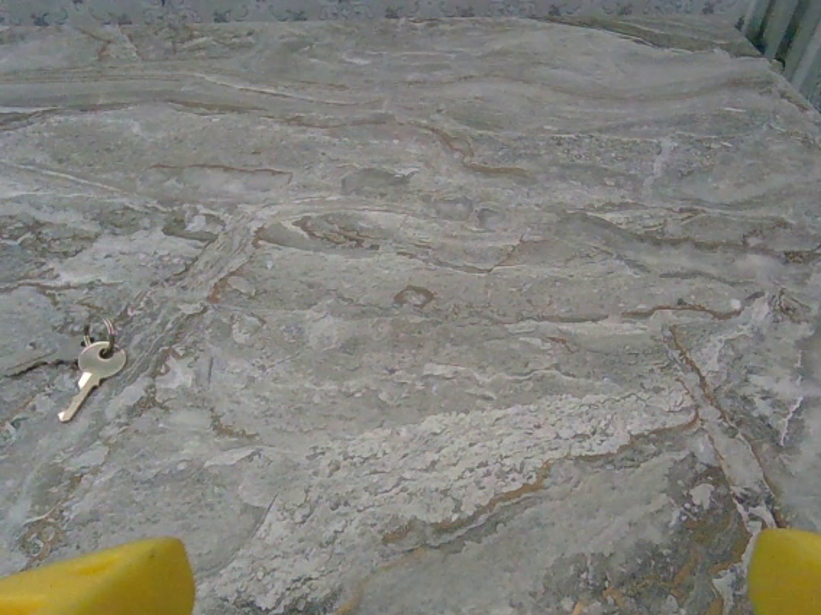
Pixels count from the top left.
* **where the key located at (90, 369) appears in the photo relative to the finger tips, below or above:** above
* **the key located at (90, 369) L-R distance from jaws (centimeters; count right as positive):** -12.9
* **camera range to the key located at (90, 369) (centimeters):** 19.2
